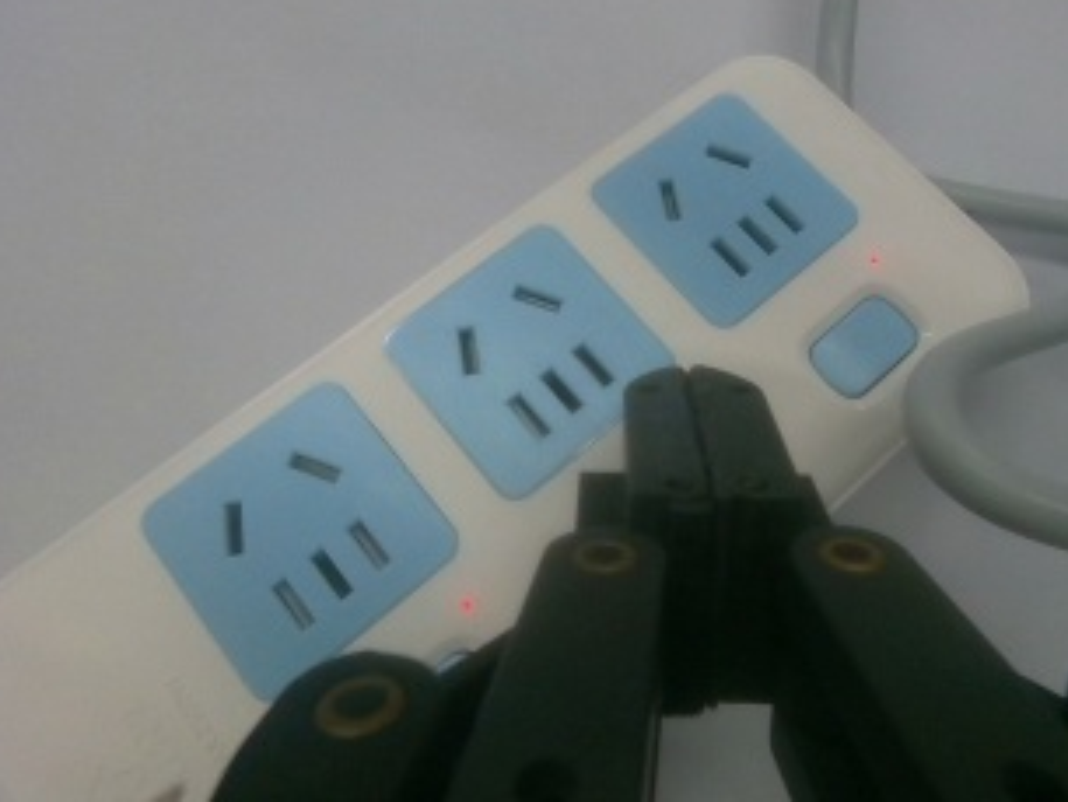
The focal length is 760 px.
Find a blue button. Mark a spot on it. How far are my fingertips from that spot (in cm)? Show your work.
Where the fingertips would meet: at (678, 425), depth ≈ 11.2 cm
Blue button: at (863, 344), depth ≈ 12.0 cm
Ahead = object depth − fingertip depth = 12.0 − 11.2 = 0.8 cm
Right of the fingertips ≈ 3.0 cm
Down from the fingertips ≈ -1.2 cm
Straight-line distance = √(ahead² + right² + down²) = √(0.8² + 3.0² + (-1.2)²) = 3.3 cm
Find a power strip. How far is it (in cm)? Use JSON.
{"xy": [453, 418], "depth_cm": 11.3}
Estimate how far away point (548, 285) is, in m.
0.120
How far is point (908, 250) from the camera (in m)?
0.126
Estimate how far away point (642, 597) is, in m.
0.064
